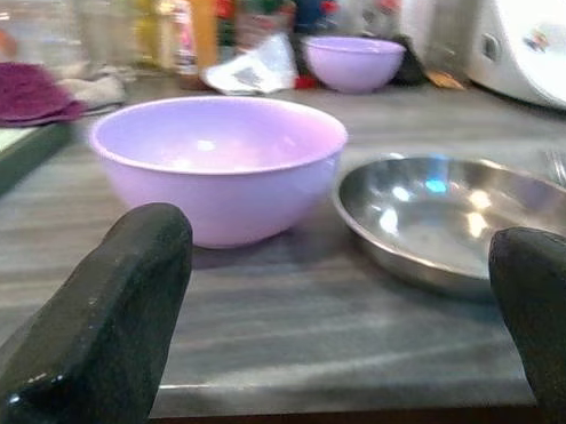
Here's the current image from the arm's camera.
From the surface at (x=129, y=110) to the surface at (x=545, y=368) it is 0.276 metres.
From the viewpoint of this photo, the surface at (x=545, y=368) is 0.077 metres away.
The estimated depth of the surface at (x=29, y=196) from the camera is 0.332 metres.
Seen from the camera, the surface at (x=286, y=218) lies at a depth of 0.249 metres.
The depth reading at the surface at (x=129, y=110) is 0.296 metres.
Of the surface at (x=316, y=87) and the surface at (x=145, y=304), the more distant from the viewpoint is the surface at (x=316, y=87).
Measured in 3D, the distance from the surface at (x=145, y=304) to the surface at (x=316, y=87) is 0.622 metres.
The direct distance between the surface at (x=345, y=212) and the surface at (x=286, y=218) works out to 0.032 metres.
